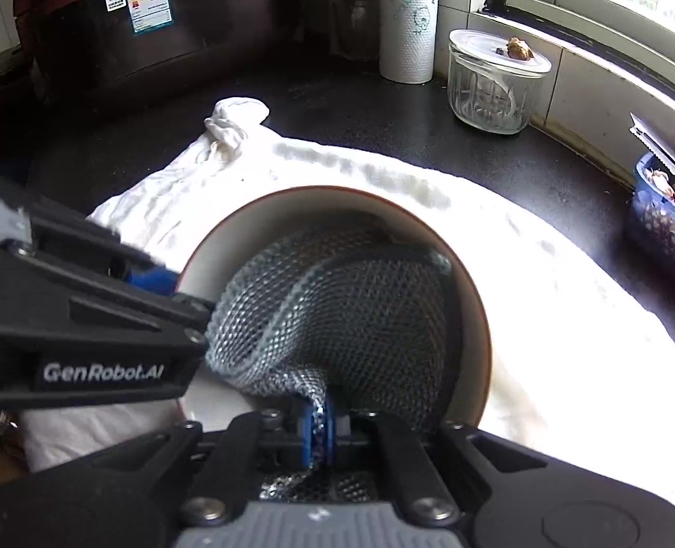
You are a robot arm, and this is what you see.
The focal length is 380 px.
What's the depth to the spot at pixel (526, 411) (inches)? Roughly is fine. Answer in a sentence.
The spot at pixel (526, 411) sits about 6 inches away.

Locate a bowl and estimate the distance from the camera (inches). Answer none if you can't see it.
(476, 330), 4 inches

